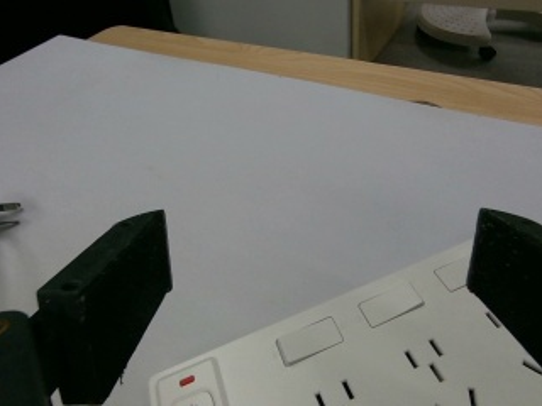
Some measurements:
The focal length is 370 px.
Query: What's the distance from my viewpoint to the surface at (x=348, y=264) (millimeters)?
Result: 224
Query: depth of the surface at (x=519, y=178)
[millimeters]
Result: 250
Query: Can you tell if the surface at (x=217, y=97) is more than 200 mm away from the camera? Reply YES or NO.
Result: YES
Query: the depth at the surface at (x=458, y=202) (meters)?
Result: 0.24
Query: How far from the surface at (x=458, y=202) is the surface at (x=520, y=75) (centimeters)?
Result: 144
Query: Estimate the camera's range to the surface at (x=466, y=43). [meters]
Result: 1.46
